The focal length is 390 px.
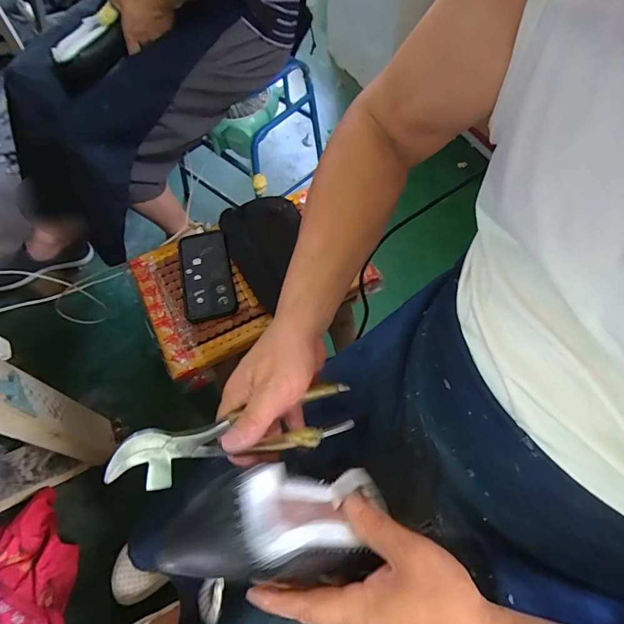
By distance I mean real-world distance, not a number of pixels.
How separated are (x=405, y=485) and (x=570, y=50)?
15.01 inches

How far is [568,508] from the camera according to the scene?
0.267 metres

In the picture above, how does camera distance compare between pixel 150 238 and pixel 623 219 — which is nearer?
pixel 623 219

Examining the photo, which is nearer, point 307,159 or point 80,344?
point 80,344

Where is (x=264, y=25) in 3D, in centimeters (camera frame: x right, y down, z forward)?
(-10.6, -63.6, 87.2)

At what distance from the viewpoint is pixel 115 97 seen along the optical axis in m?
0.719

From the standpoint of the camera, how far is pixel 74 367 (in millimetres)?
1051

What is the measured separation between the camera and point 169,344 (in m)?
0.585

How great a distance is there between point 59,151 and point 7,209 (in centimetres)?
69.3

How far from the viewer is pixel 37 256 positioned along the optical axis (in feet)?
3.497

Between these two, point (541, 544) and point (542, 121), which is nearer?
point (542, 121)

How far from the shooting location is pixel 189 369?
568mm

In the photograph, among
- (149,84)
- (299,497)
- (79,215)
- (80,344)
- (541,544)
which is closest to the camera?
(299,497)

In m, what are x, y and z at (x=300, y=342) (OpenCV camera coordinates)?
(-0.009, 0.024, 0.314)

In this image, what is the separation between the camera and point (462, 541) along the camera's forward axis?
365mm

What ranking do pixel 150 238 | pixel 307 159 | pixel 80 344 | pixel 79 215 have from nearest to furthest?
1. pixel 79 215
2. pixel 80 344
3. pixel 150 238
4. pixel 307 159

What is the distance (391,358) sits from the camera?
1.430 feet

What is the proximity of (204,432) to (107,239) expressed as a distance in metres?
0.818

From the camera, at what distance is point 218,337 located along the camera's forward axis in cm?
59.0

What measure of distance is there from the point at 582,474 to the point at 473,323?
0.115 m

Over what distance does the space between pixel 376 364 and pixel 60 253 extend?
1.034 metres

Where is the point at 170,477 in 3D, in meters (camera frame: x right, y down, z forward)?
(-0.109, 0.127, 0.302)

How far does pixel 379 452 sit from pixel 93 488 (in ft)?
2.702
